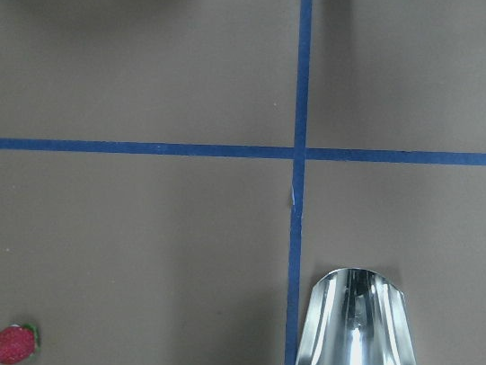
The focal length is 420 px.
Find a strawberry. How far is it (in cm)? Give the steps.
Position in the image: (16, 343)
Endpoints: (20, 324), (20, 361)
Apparent size = 361 - 324 = 37 px
True size ~ 3.1 cm
Distance = focal length * true size / apparent size = 420 * 3.1 / 37 = 35.2 cm
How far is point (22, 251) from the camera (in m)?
0.371
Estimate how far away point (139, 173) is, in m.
0.363
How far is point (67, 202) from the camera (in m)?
0.368
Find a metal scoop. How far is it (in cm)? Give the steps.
Position in the image: (359, 343)
Endpoints: (301, 337), (410, 337)
Apparent size = 410 - 301 = 109 px
True size ~ 8.5 cm
Distance = focal length * true size / apparent size = 420 * 8.5 / 109 = 32.8 cm
